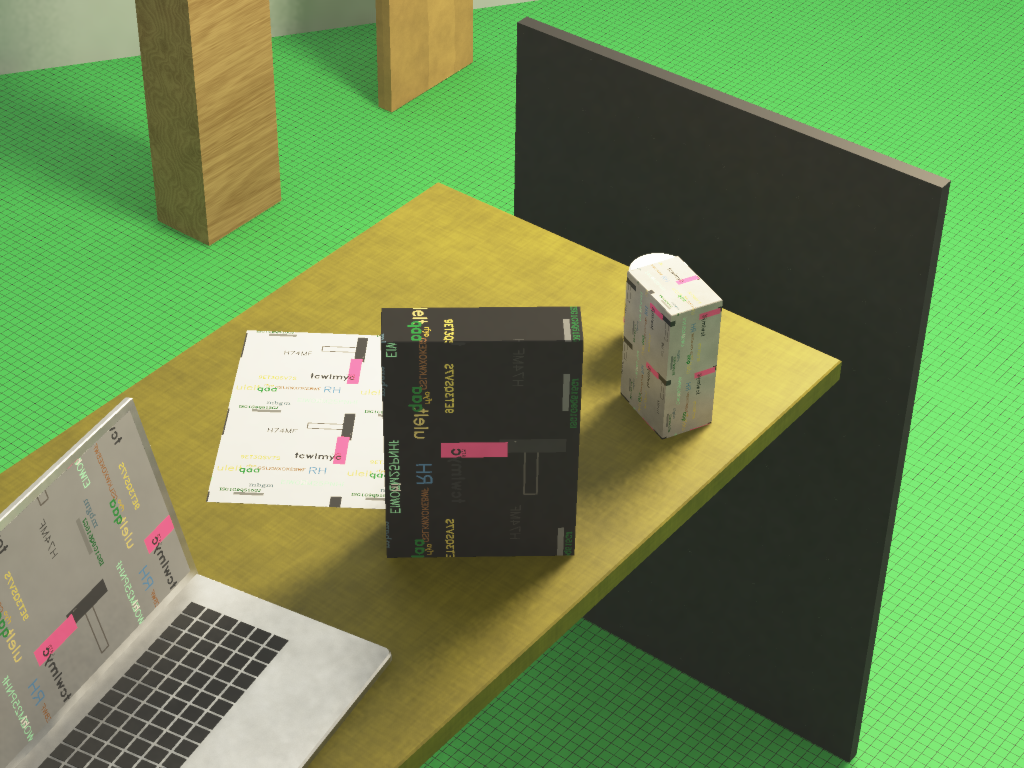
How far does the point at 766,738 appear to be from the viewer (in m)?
3.088

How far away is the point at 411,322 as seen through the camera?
203.8 cm

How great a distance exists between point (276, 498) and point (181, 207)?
1868 mm

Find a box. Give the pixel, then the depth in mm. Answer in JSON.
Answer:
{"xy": [670, 346], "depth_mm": 2256}

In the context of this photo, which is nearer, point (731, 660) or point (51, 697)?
point (51, 697)

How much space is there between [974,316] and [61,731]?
2329 millimetres

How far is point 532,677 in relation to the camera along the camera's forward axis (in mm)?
3176

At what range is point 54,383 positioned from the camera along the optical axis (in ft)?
12.161

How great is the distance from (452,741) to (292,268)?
120.2cm

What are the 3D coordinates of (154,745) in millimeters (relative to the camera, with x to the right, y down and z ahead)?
(-323, 327, 1962)

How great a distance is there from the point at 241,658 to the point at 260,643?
0.026m

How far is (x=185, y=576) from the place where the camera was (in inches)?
83.73

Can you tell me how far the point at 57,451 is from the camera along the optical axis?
90.72 inches

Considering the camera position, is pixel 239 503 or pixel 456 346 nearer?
pixel 456 346

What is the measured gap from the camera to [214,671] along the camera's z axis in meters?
2.035

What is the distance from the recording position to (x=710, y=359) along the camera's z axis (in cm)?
229.7

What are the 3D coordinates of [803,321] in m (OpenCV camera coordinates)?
(0.362, -0.078, 2.696)

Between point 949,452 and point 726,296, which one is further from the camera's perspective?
point 949,452
